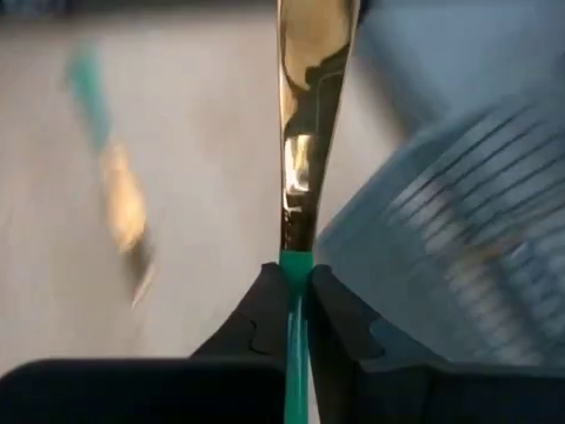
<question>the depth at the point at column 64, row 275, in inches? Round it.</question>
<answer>10</answer>
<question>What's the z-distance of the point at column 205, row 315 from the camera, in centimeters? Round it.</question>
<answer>28</answer>
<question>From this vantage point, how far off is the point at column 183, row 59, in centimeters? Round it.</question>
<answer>38</answer>
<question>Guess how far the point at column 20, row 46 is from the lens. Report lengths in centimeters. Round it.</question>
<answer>33</answer>
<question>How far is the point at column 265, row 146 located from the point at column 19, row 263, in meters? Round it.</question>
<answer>0.22</answer>
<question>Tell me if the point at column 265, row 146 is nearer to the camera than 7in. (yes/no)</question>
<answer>no</answer>
